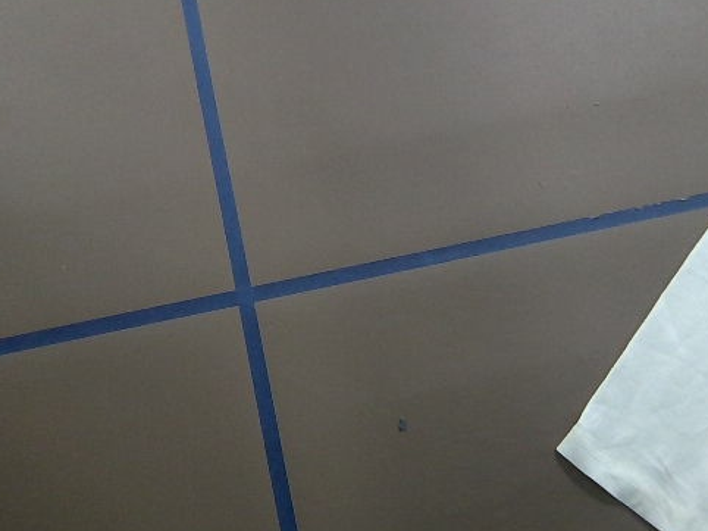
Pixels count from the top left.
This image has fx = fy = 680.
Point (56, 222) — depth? Point (56, 222) sits about 17.1in away.
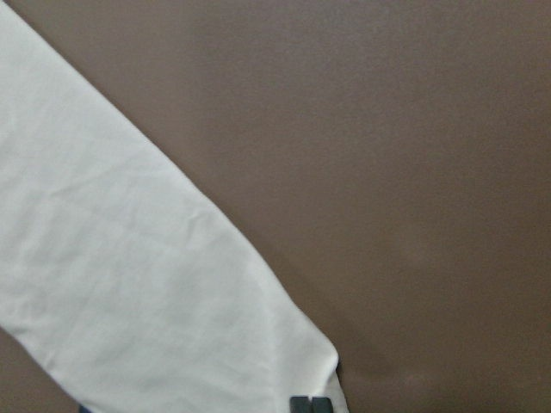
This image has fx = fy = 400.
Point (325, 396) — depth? Point (325, 396) sits about 6.6in away.
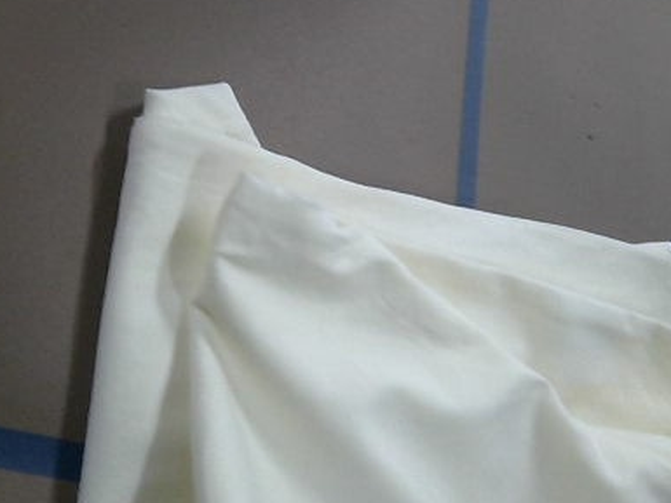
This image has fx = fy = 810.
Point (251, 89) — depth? Point (251, 89) sits about 10.9in away.
